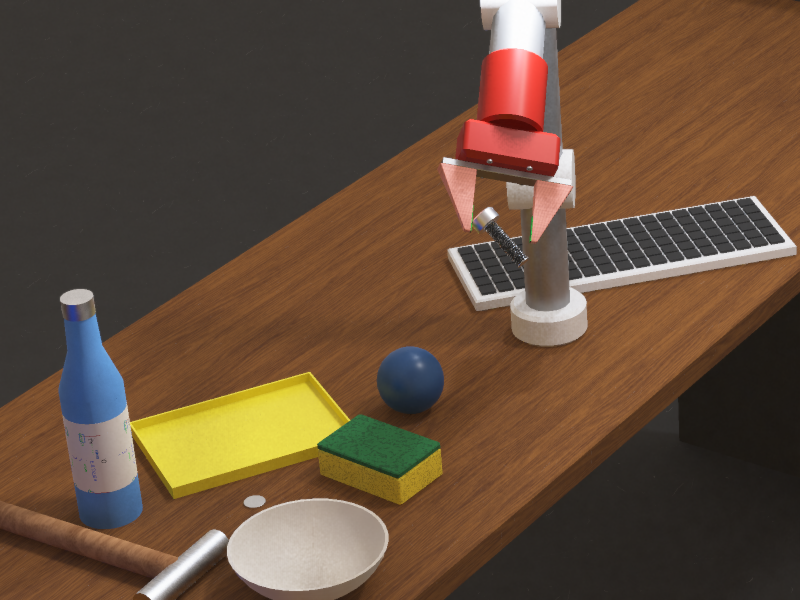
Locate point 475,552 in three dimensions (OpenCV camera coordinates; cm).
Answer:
(6.8, 22.9, 221.0)

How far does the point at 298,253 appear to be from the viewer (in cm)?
274.2

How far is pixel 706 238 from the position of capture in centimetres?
265.9

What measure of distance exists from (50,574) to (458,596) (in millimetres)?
1297

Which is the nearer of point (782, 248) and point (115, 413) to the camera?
point (115, 413)

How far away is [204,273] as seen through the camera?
436.9cm

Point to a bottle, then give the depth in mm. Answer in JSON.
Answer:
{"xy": [96, 421], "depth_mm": 2222}

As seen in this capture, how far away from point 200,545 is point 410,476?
0.696 ft

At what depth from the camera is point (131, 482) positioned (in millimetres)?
2271

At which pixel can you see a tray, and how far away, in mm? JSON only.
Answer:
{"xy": [238, 434], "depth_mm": 2403}

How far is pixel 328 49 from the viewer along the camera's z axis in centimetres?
524.0

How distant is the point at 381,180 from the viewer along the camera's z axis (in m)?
2.891

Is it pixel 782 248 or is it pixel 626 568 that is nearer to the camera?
pixel 782 248

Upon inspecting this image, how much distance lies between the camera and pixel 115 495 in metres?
2.263

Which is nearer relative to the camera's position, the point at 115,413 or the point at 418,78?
the point at 115,413

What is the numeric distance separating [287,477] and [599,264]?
484 millimetres

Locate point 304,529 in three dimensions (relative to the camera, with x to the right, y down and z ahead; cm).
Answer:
(-8.7, 20.9, 221.9)

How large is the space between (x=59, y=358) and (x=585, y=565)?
1102 millimetres

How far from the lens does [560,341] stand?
8.221ft
